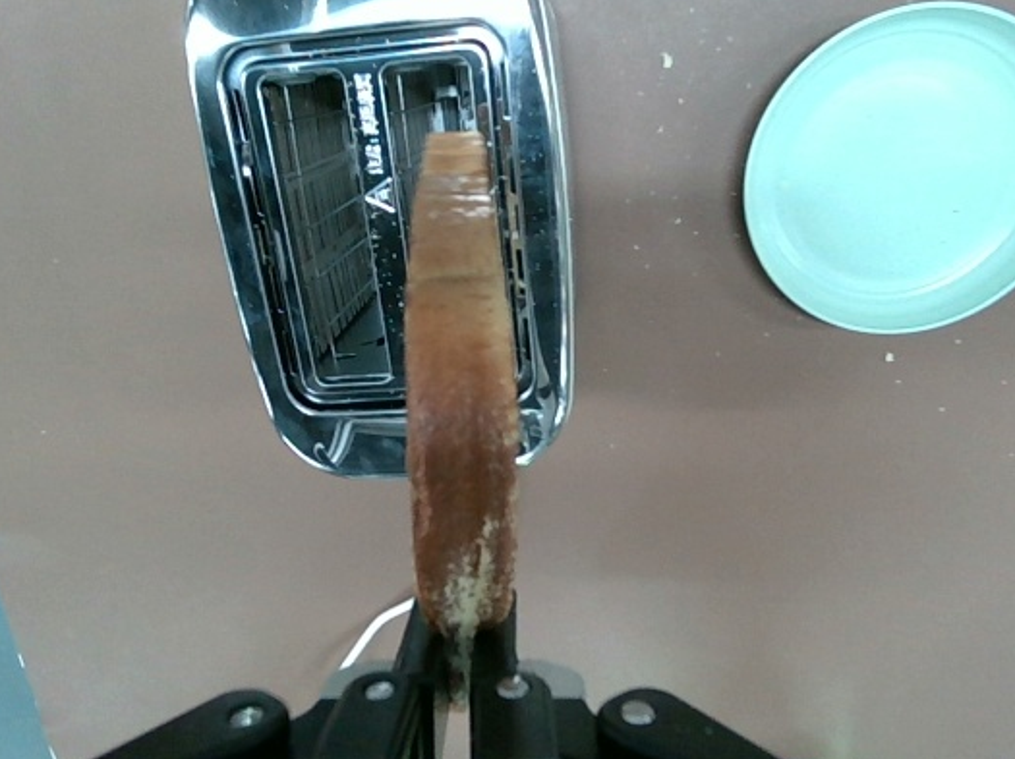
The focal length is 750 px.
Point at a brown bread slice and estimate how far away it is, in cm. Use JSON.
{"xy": [461, 435], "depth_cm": 12.3}
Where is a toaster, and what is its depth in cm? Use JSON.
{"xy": [524, 107], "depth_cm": 30.2}
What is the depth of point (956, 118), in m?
0.452
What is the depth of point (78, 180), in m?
0.514
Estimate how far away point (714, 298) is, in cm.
51.1
